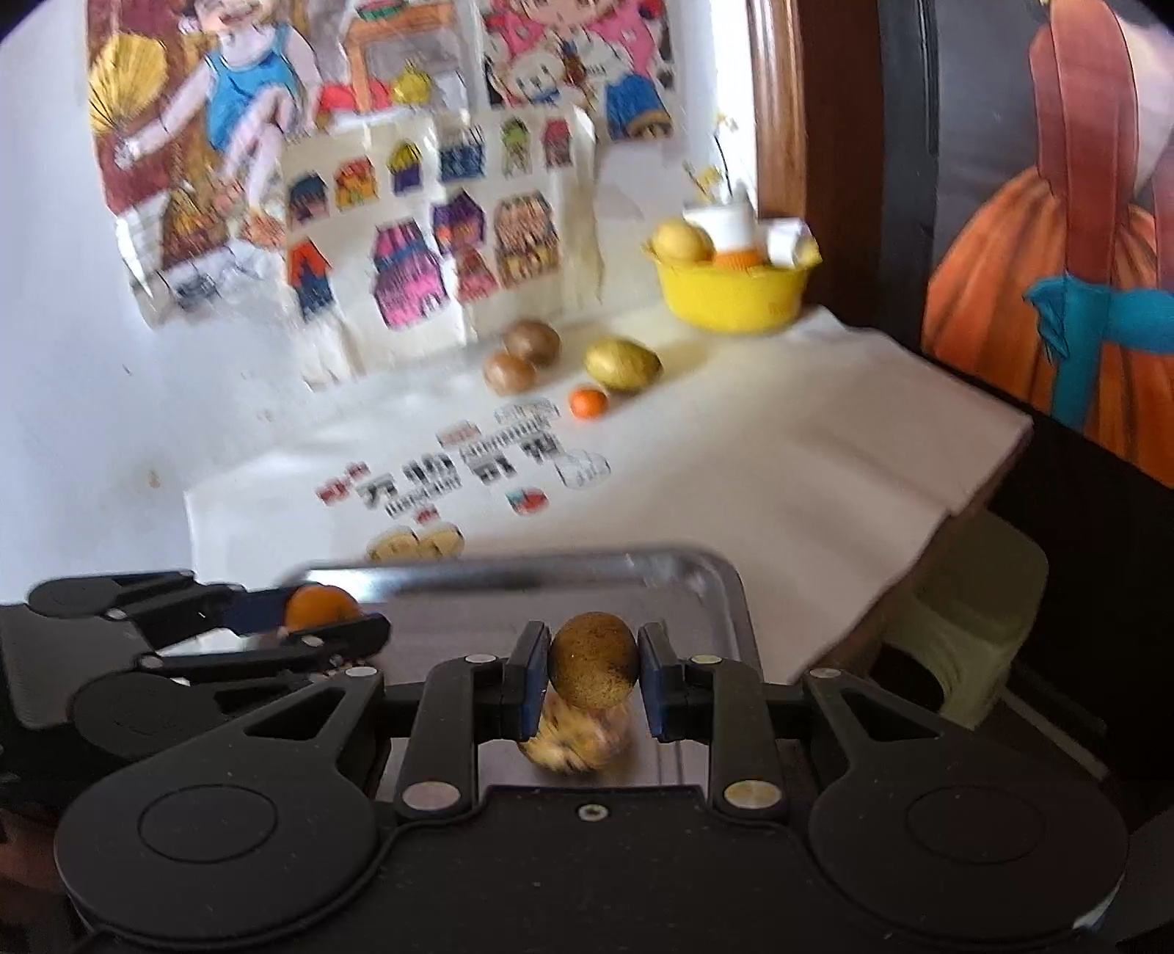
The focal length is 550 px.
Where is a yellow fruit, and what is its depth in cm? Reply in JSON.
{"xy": [617, 362], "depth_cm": 50.0}
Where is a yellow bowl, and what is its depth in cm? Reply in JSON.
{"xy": [756, 299], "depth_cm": 55.9}
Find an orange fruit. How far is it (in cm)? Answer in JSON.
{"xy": [315, 604], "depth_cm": 20.5}
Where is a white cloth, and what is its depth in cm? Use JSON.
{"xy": [813, 455], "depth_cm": 42.7}
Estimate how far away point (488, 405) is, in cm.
54.0
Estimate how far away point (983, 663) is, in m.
0.585
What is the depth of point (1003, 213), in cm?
51.9
